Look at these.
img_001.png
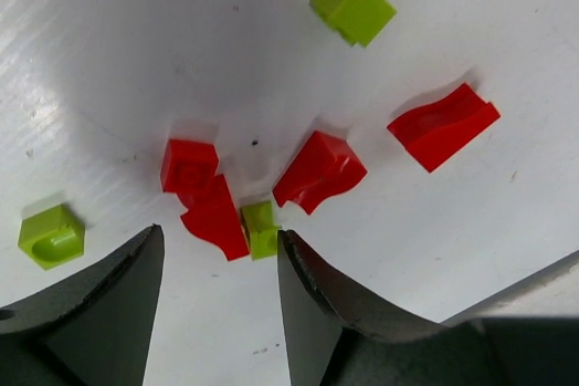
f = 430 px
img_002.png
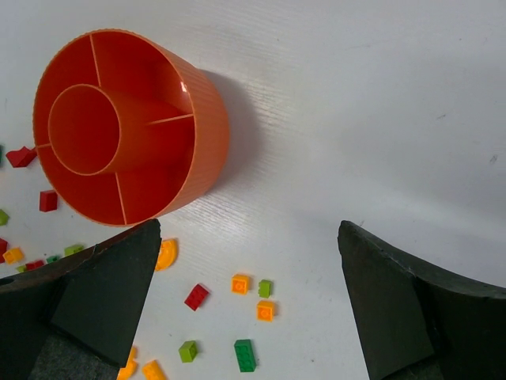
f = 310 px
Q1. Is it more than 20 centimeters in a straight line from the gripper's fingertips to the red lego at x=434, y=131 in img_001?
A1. no

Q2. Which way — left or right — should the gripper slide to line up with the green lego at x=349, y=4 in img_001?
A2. right

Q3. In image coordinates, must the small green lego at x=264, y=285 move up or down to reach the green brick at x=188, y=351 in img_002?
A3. down

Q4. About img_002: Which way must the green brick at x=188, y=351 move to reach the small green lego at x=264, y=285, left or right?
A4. right

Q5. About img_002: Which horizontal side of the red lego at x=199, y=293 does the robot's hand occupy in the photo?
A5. right

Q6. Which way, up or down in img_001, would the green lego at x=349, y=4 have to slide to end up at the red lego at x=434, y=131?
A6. down

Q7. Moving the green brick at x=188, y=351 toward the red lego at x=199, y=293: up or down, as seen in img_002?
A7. up

